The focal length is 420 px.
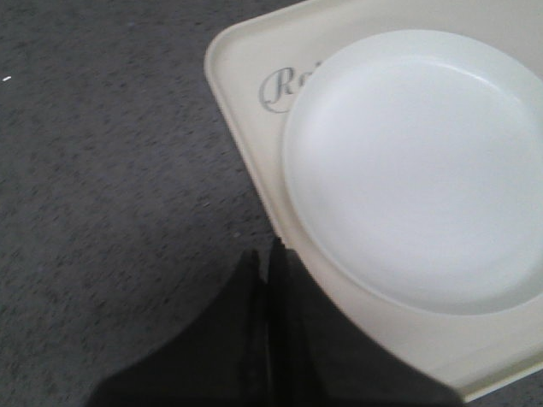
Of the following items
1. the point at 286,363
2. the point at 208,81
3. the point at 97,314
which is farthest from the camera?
the point at 208,81

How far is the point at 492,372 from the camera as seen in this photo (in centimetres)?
23.9

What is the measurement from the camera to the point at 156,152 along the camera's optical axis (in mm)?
276

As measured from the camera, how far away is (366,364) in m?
0.07

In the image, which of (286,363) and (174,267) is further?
(174,267)

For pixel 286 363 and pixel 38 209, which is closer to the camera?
pixel 286 363

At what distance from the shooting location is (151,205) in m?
0.27

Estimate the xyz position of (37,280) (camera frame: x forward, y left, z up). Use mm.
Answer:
(251, 138, -45)

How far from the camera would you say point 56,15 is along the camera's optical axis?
11.97 inches

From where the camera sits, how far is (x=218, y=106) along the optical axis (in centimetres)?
28.6

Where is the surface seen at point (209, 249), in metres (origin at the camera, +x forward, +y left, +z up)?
(0.258, 0.038, -0.028)

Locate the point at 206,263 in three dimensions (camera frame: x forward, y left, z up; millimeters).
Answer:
(256, 39, -36)

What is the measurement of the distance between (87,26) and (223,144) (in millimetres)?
137

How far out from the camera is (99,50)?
297 millimetres

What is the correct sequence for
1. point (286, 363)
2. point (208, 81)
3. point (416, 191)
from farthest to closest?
point (208, 81) > point (416, 191) > point (286, 363)

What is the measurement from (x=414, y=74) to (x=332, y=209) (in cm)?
11.2

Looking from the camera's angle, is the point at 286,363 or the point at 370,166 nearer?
the point at 286,363

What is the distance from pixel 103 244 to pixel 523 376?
0.25 m

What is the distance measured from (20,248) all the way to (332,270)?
0.616ft

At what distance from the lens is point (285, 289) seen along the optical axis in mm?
97

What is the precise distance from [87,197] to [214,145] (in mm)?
86

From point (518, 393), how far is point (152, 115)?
27.5 centimetres

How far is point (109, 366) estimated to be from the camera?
9.40 inches
